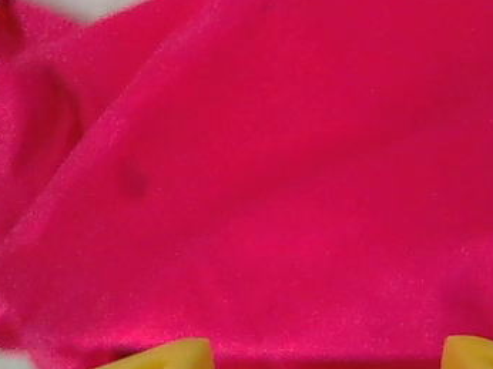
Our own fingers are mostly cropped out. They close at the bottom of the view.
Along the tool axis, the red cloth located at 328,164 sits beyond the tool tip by 14 centimetres.
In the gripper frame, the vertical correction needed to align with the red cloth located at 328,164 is 4 centimetres down.
